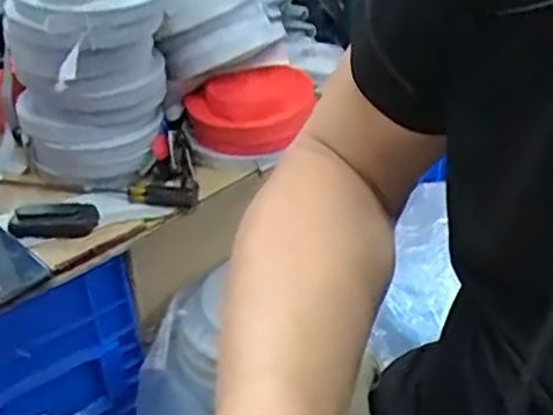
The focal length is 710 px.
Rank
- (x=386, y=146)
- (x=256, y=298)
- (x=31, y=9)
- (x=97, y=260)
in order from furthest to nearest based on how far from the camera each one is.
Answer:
(x=31, y=9) > (x=97, y=260) > (x=386, y=146) > (x=256, y=298)

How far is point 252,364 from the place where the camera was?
275 mm

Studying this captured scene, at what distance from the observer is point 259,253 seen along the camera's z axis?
34.7cm

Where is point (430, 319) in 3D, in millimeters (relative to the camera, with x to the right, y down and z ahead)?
(126, 91, 574)

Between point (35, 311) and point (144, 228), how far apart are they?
0.190 metres

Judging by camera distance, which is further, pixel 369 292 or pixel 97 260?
pixel 97 260

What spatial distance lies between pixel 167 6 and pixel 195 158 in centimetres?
22.2

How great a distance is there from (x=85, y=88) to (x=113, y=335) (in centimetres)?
36.9

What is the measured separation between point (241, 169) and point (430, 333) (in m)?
0.491

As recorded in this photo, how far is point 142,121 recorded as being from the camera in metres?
1.003

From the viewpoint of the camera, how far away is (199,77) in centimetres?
108.3

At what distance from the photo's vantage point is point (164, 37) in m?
1.006

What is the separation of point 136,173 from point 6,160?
0.227m

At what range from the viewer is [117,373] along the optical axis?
3.529 ft

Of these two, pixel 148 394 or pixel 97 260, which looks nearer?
pixel 97 260

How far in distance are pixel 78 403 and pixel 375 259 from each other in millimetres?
815

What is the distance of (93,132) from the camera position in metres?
0.950

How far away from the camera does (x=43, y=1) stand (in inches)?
38.41

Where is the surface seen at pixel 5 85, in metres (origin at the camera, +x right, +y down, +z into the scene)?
(-0.451, -0.203, 1.176)

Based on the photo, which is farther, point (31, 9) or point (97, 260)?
point (31, 9)

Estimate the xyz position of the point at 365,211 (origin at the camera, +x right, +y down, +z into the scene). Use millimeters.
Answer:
(47, 2, 368)

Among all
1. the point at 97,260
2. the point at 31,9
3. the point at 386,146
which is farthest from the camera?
the point at 31,9

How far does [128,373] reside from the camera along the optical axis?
109.1cm
